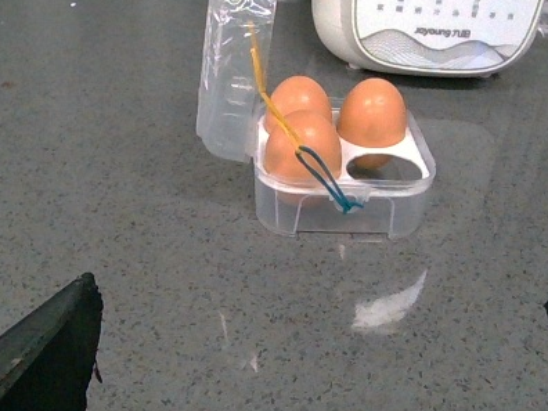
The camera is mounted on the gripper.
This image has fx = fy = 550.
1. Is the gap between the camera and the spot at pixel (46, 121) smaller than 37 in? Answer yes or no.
Yes
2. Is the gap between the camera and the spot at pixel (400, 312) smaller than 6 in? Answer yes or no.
No
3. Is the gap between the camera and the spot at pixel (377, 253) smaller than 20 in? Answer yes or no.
Yes
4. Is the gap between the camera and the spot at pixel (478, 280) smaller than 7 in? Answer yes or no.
No
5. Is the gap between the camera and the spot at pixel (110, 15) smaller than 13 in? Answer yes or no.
No
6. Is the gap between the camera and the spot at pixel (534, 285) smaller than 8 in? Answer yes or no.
No
